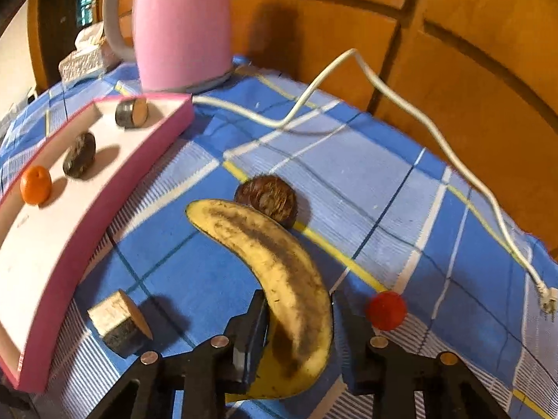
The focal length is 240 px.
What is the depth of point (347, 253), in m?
0.168
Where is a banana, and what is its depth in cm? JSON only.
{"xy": [296, 354], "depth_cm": 8.6}
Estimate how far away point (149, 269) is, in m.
0.132
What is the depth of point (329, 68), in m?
0.180
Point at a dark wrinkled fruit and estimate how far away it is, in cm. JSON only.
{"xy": [268, 194], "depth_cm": 15.6}
